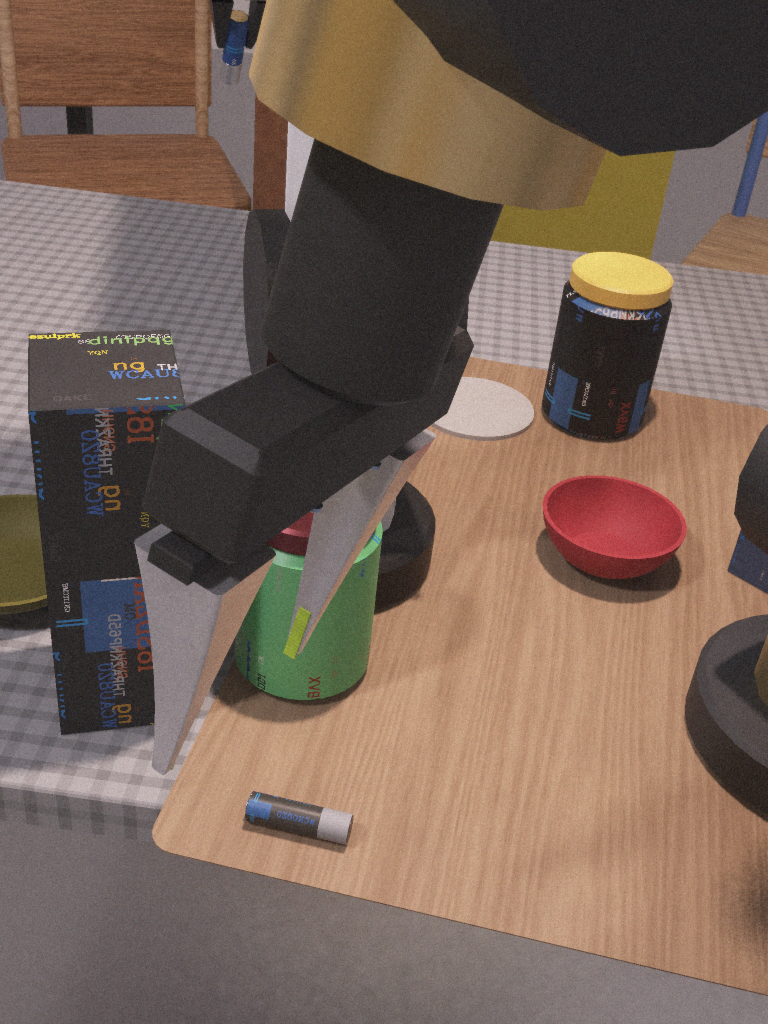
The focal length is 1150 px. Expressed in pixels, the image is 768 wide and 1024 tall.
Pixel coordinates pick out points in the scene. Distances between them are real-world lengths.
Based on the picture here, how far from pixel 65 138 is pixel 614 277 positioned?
183.1 centimetres

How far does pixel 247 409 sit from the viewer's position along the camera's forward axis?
266 mm

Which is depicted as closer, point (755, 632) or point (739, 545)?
point (755, 632)

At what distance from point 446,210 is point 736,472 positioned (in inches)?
25.66

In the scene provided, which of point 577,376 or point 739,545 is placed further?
point 577,376

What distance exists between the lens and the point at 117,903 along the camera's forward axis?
1420 mm

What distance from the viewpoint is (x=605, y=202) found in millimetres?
1993

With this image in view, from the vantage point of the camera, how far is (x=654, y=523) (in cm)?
76.0

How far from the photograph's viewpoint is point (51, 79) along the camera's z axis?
7.514 feet

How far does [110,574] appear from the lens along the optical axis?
53.7 cm

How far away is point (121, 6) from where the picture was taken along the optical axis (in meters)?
2.25

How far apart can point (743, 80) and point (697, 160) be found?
425.4 centimetres

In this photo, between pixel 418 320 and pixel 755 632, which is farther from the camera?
pixel 755 632

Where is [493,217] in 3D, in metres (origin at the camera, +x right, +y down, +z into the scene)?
(0.026, -0.069, 0.269)

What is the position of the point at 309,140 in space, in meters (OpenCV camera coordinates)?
(-0.036, -0.180, 0.557)

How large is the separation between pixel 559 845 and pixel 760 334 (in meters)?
0.66

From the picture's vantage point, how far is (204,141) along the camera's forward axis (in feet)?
7.92

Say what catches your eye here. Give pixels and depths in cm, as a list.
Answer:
- bowl (612,525): 77.3 cm
- box (98,512): 51.5 cm
